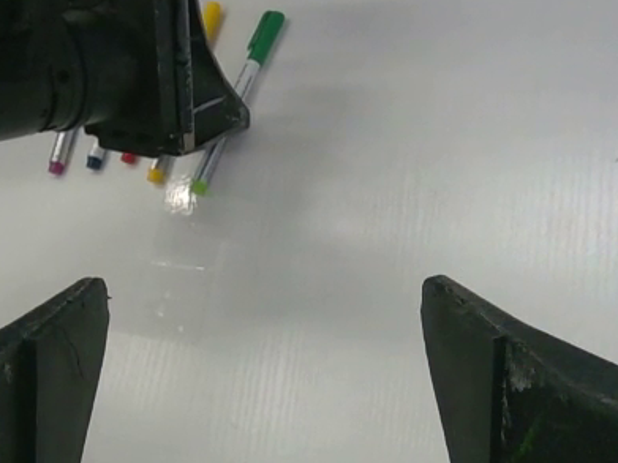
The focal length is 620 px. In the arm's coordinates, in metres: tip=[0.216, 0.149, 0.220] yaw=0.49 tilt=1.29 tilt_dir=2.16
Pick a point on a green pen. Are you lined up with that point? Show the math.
Green pen: at (248, 73)
Spot straight below the gripper: (405, 390)
Gap right in the image ≈ -0.087 m
Gap up in the image ≈ 0.217 m
Image right, in the arm's axes = (cos(yaw), sin(yaw)) = (cos(0.49), sin(0.49)) = (0.882, 0.471)
Image up, in the arm's axes = (-sin(yaw), cos(yaw)) = (-0.471, 0.882)
Move = gap right × image right + gap up × image up = -0.087 × (0.882, 0.471) + 0.217 × (-0.471, 0.882) = (-0.179, 0.150) m
Target = tip + move = (0.216, 0.149) + (-0.179, 0.150) = (0.037, 0.299) m
Distance to move = √((-0.179)² + 0.150²) = 0.234 m
Lined up (within 0.02 m)? 0.234 ≥ 0.02, so no
